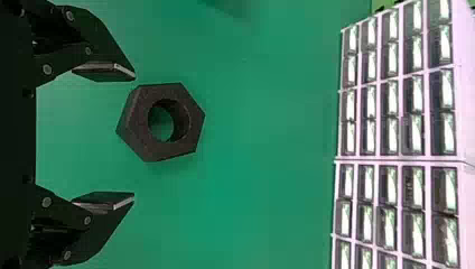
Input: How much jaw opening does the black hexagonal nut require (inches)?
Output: Maybe 3.8 inches.
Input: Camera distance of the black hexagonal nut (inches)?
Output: Its depth is about 10.8 inches.
